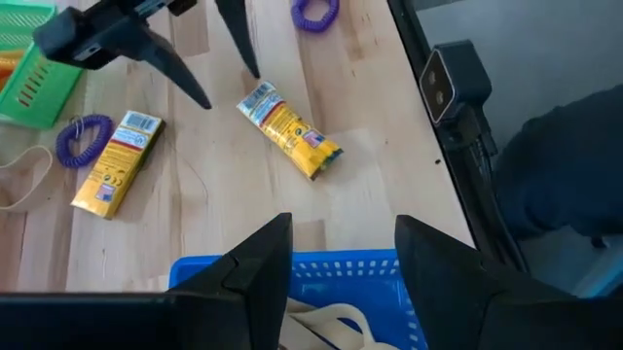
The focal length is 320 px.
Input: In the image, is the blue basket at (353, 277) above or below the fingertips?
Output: Below.
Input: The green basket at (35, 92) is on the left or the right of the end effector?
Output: Left.
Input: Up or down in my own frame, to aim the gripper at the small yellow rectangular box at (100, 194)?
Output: Down.
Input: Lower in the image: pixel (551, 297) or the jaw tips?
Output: Pixel (551, 297).
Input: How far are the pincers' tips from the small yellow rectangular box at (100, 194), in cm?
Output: 23.6 cm.
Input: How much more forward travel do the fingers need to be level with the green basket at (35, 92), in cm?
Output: 19.2 cm.
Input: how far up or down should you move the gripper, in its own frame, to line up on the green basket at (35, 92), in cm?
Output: Up: 3.1 cm.
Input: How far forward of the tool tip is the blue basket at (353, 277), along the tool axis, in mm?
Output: 84 mm.
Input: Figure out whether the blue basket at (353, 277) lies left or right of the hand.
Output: Right.
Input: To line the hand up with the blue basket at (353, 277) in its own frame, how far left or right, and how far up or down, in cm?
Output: Right: 1.7 cm, down: 8.4 cm.
